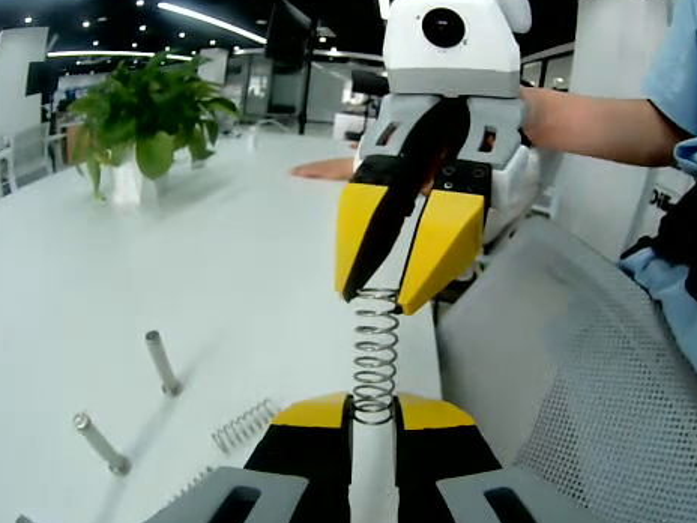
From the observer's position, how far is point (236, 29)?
4.325 metres

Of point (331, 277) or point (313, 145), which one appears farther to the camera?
point (313, 145)

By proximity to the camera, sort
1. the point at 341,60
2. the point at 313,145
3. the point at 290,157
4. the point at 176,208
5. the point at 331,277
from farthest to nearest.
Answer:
the point at 341,60
the point at 313,145
the point at 290,157
the point at 176,208
the point at 331,277

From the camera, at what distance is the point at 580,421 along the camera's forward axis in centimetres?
14.9

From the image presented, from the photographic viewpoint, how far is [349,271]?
0.116m

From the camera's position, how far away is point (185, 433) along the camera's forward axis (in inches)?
7.19

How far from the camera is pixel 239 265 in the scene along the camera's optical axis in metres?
0.393

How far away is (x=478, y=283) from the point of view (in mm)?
310

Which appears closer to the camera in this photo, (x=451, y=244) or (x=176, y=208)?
(x=451, y=244)

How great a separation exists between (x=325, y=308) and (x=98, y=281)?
0.294m

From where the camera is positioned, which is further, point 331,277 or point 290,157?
point 290,157

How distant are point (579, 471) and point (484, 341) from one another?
14.8 centimetres

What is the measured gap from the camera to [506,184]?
12.1cm

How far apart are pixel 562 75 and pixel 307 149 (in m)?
3.638

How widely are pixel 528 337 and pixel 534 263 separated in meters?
0.068

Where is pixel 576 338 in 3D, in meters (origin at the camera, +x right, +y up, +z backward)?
(0.167, -0.058, -0.186)

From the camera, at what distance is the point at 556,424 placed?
16.5 cm

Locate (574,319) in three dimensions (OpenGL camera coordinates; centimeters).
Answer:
(16.9, -4.5, -19.3)

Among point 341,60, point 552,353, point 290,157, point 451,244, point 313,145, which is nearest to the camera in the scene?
point 451,244

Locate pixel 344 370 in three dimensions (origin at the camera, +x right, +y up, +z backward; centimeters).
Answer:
(-0.4, -9.4, -26.4)

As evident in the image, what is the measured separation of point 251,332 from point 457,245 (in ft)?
0.775

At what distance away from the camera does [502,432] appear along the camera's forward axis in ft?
0.636

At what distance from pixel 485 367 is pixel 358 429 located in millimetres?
119
